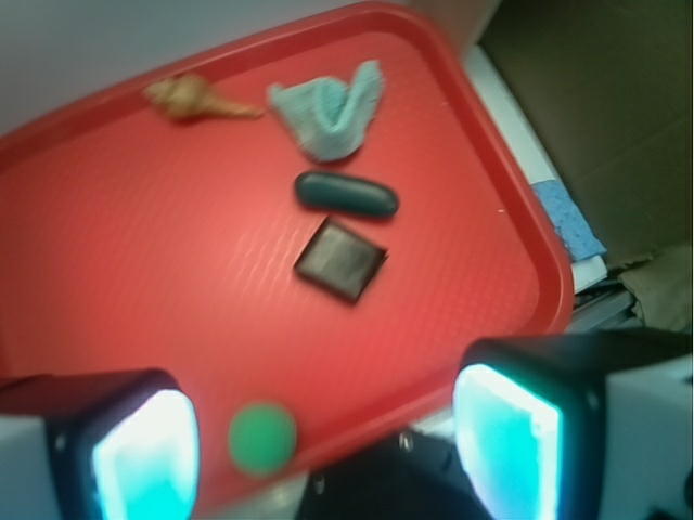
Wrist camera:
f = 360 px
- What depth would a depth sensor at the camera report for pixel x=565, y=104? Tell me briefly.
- Estimated at 0.251 m.
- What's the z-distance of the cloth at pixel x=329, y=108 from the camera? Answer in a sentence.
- I'd say 0.229 m.
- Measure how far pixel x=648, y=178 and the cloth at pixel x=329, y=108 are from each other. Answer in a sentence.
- It comes to 0.212 m.
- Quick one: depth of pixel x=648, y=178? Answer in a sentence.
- It's 0.212 m away.
